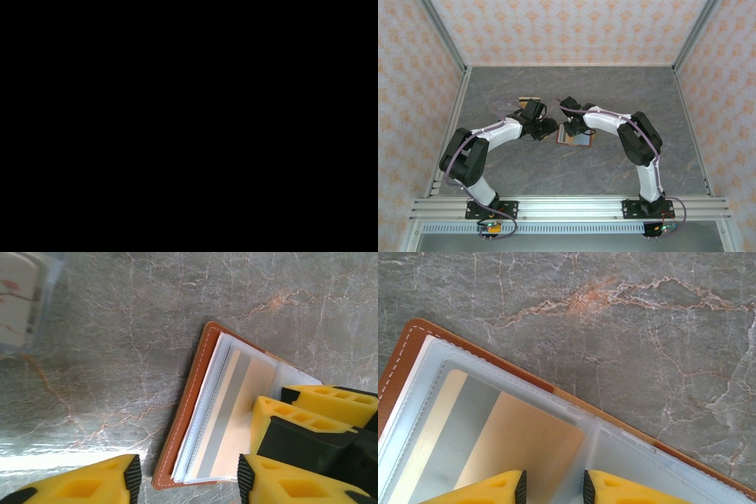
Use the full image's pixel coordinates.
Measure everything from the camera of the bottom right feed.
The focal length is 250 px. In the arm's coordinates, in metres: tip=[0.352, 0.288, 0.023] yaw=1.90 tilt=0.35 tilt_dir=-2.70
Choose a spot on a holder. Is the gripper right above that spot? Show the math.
Holder: at (386, 390)
Going straight down, the gripper lands at: (556, 475)
Error right in the image ~ -0.066 m
Error up in the image ~ 0.034 m
Image right, in the arm's axes = (cos(yaw), sin(yaw)) = (cos(1.90), sin(1.90)) = (-0.323, 0.946)
Image up, in the arm's axes = (-sin(yaw), cos(yaw)) = (-0.946, -0.323)
Move = error right * image right + error up * image up = -0.066 * (-0.323, 0.946) + 0.034 * (-0.946, -0.323) = (-0.011, -0.073) m
Target = tip + move = (0.352, 0.288) + (-0.011, -0.073) = (0.341, 0.215) m
Distance to move = sqrt((-0.011)**2 + (-0.073)**2) = 0.074 m
Lined up (within 0.02 m)? 0.074 >= 0.02, so no
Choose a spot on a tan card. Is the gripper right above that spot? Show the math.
Tan card: at (521, 441)
Going straight down, the gripper lands at: (556, 475)
Error right in the image ~ -0.014 m
Error up in the image ~ 0.014 m
Image right, in the arm's axes = (cos(yaw), sin(yaw)) = (cos(1.90), sin(1.90)) = (-0.323, 0.946)
Image up, in the arm's axes = (-sin(yaw), cos(yaw)) = (-0.946, -0.323)
Move = error right * image right + error up * image up = -0.014 * (-0.323, 0.946) + 0.014 * (-0.946, -0.323) = (-0.009, -0.018) m
Target = tip + move = (0.352, 0.288) + (-0.009, -0.018) = (0.343, 0.270) m
Distance to move = sqrt((-0.009)**2 + (-0.018)**2) = 0.02012 m
Lined up (within 0.02 m)? 0.02012 >= 0.02, so no
